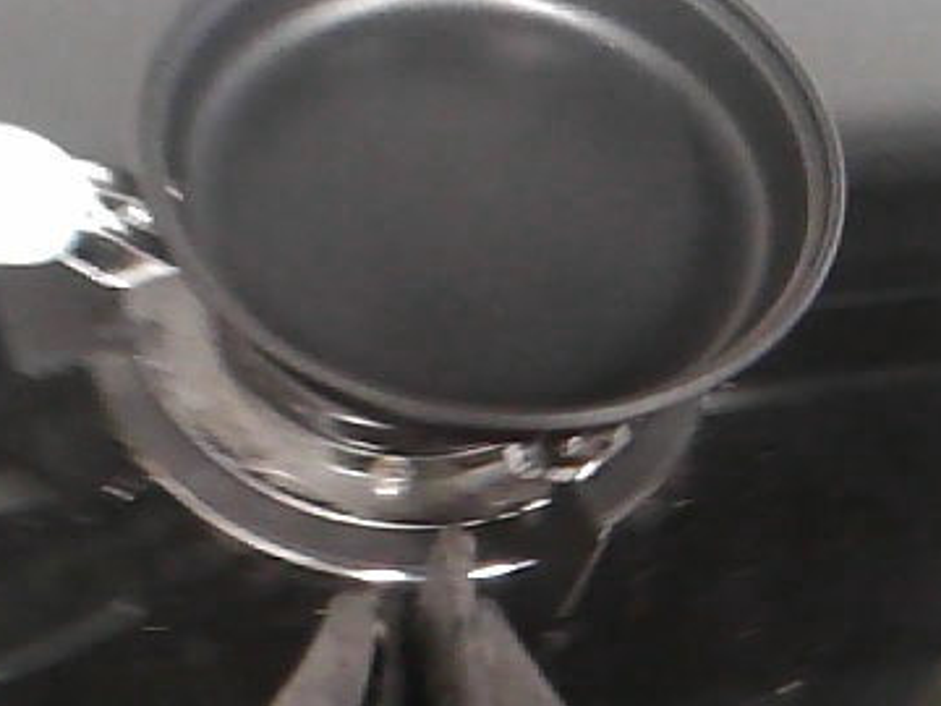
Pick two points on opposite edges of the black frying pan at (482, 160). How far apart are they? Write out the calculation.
Actual span ≈ 16.4 cm
Edges: (143, 129), (839, 206)
Apparent span = √((839 - 143)² + (206 - 129)²) = 700 px
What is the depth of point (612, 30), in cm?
36.1
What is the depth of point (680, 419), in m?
0.362
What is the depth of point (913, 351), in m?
0.389
